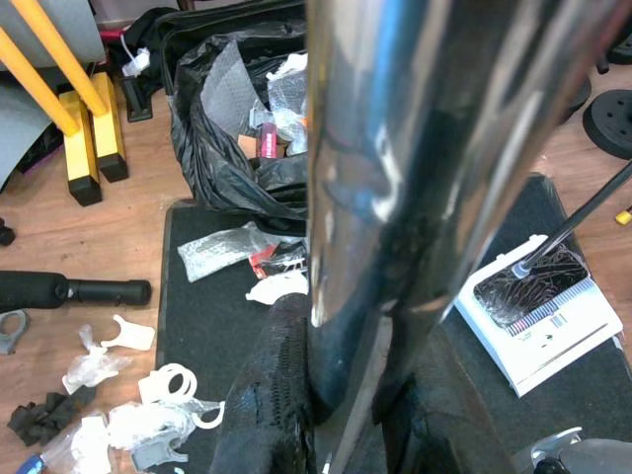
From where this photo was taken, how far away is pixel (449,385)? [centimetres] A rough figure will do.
7 cm, roughly.
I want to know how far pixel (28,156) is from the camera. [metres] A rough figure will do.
Depth: 0.92 m.
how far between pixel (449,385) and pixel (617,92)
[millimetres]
Close to 1249 mm.
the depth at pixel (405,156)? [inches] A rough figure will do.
2 in, roughly.
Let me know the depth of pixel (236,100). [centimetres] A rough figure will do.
I'd say 74 cm.
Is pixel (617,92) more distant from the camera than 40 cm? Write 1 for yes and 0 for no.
1
